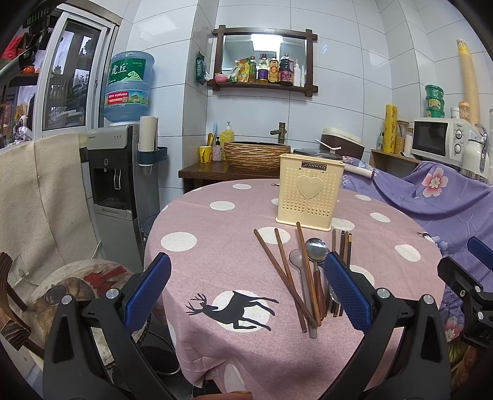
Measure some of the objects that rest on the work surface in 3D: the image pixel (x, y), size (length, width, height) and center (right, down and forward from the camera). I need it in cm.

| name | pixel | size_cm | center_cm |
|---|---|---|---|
| wooden chopstick | [309, 277] | [16.3, 1.9, 1.8] | [9.1, 11.4, 25.3] |

